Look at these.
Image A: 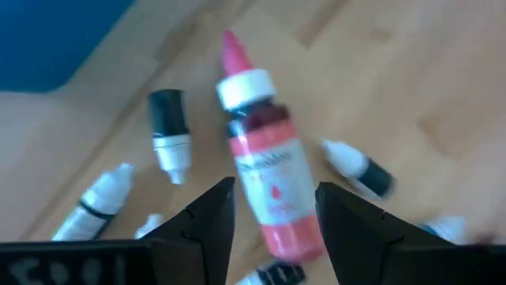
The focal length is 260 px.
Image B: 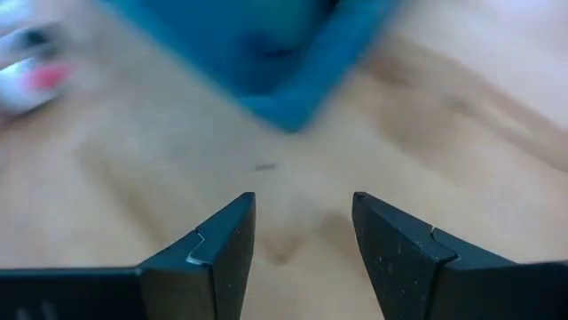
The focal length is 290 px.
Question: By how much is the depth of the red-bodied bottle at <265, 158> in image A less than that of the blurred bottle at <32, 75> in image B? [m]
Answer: 0.053 metres

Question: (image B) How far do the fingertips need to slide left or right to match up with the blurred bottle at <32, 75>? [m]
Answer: 0.180 metres left

